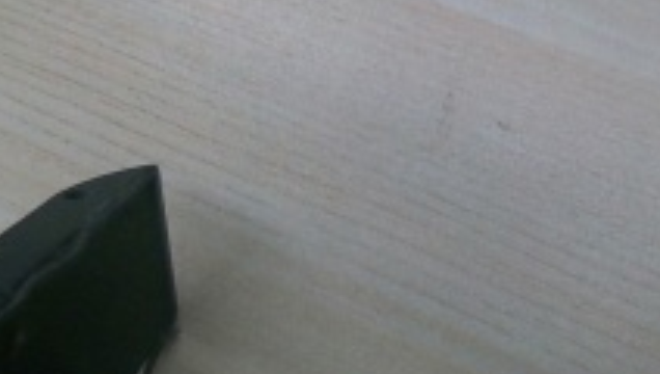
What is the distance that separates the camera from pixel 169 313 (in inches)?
3.85

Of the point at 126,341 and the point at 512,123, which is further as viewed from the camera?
the point at 512,123

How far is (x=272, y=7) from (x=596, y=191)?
0.210 ft

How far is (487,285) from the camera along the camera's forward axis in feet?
0.32

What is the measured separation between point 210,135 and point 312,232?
0.079ft

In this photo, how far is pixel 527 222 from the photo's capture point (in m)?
0.10

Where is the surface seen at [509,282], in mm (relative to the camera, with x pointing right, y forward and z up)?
(26, 96, -14)

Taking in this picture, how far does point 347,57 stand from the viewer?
4.51 inches

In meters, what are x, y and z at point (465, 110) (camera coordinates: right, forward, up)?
(0.022, 0.107, 0.012)

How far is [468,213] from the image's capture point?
10.1 centimetres

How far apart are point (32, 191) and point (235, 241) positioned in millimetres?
33

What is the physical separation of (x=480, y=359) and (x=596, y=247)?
2.4 centimetres

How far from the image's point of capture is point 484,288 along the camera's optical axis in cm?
9.6

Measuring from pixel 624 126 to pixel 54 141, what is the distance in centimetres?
9.1

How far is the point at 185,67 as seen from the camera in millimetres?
118

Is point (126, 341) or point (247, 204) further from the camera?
point (247, 204)

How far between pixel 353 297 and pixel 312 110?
32mm

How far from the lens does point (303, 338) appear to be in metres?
0.10

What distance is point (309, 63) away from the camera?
115 millimetres

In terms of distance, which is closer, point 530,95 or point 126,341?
point 126,341

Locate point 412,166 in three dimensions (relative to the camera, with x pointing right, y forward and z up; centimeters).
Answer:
(1.3, 10.5, 0.3)
